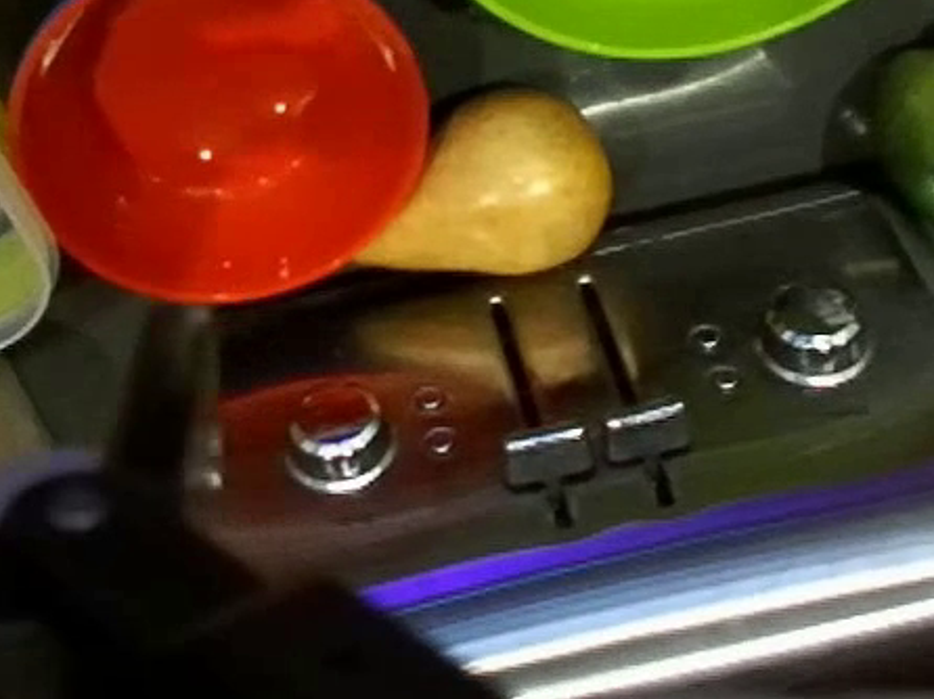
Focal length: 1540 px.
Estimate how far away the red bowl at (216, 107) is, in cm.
51.5
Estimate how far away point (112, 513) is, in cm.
11.5
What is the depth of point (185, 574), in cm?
10.8
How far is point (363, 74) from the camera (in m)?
0.528
